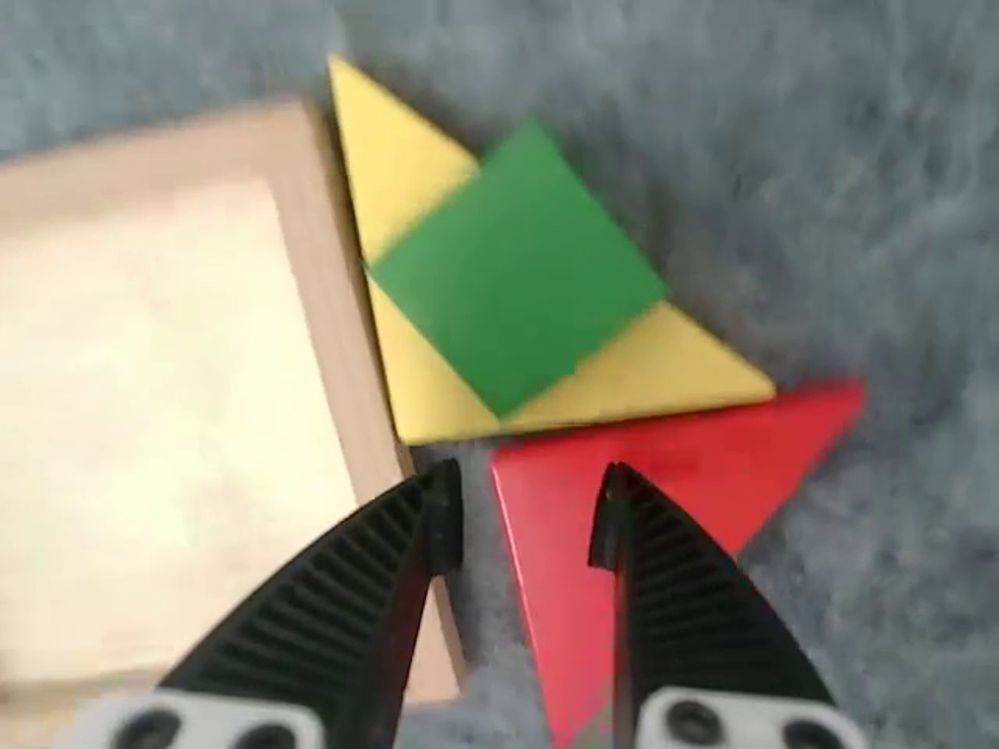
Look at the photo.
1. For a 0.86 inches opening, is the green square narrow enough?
no
